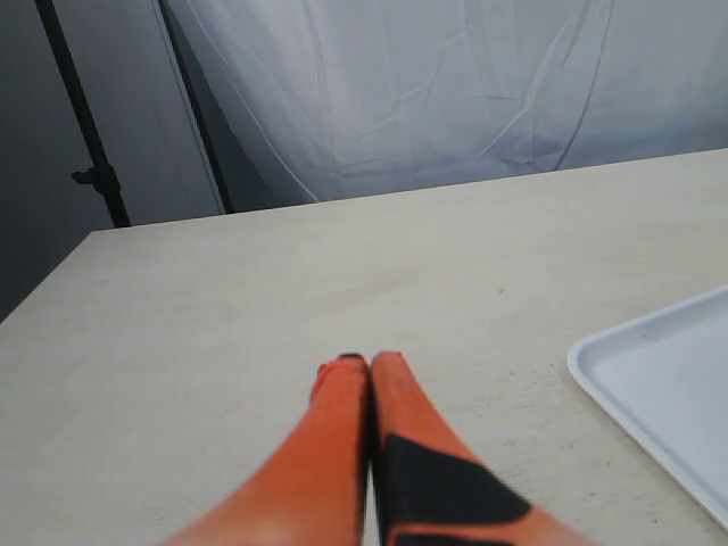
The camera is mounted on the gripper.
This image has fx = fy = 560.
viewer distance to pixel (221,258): 0.644 m.
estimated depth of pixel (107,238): 0.750 m.
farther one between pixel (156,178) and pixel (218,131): Pixel (156,178).
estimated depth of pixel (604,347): 0.412 m.
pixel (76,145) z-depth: 1.045 m.
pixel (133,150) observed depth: 0.999 m.
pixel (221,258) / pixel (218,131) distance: 0.293 m.
